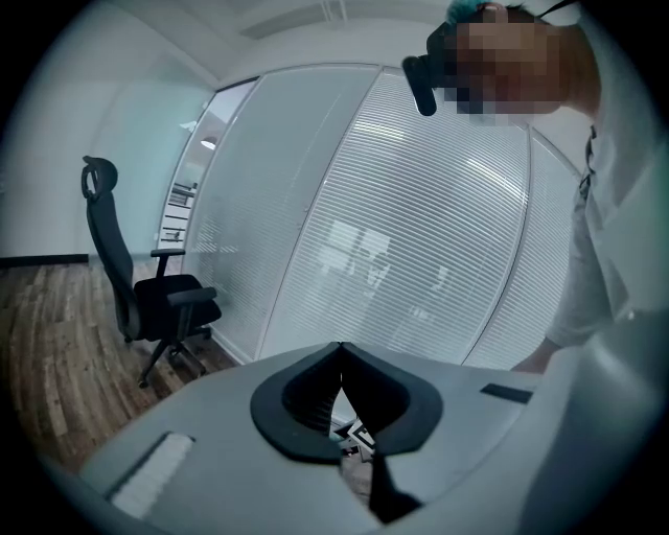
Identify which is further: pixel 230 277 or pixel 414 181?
pixel 230 277

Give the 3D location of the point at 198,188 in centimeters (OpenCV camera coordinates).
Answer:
(-124.9, -69.9, 107.5)

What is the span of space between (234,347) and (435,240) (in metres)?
1.515

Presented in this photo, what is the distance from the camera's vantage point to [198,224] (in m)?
1.085

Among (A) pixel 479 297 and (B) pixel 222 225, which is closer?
(A) pixel 479 297

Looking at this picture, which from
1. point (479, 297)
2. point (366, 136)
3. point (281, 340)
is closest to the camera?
point (479, 297)

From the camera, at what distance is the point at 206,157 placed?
1.168m

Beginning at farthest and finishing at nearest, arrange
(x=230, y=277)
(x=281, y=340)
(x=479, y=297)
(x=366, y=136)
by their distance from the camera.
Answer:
(x=230, y=277), (x=281, y=340), (x=366, y=136), (x=479, y=297)

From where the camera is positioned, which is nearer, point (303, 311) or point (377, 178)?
point (377, 178)

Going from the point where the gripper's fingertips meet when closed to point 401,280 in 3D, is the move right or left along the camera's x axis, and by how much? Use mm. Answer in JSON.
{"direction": "right", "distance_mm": 307}

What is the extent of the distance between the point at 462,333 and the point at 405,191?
30.67 inches

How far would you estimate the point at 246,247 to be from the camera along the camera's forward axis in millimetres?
941

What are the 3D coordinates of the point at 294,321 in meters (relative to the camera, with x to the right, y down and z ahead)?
(-0.240, 0.325, 0.868)

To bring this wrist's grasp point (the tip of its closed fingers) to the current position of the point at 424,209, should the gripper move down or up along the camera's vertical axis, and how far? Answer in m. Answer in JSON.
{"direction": "up", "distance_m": 0.322}

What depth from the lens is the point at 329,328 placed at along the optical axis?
32.05 inches

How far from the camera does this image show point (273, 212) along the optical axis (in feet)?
2.872

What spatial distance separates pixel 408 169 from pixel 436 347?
91.9cm

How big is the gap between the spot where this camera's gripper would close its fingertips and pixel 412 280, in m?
0.691

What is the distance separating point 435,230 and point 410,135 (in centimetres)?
54.2

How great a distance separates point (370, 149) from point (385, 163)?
11.6cm

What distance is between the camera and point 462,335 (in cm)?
64.2

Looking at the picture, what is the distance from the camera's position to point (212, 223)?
40.53 inches

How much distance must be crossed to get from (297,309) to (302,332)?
14.1 centimetres

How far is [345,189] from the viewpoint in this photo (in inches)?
30.05

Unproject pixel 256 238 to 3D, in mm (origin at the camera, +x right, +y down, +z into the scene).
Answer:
(-493, -166, 915)

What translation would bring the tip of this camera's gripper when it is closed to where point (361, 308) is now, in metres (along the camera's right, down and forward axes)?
(0.119, 0.165, 0.657)

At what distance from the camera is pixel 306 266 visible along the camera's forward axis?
2.730 feet
